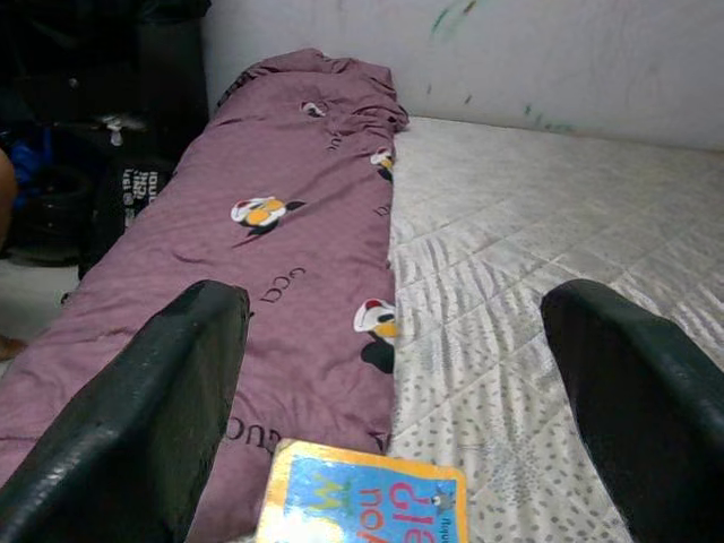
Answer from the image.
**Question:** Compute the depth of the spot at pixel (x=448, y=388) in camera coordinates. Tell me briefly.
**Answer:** Maybe 54.9 cm.

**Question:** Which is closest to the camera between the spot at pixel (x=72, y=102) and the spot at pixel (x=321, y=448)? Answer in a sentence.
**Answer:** The spot at pixel (x=321, y=448) is closer.

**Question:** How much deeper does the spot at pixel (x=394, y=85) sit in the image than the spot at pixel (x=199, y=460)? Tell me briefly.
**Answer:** Looks like 126.3 cm.

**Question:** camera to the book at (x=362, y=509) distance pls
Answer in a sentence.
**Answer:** Its depth is about 40.4 cm.

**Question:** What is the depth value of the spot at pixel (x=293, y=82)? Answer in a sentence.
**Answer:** It's about 119.3 cm away.

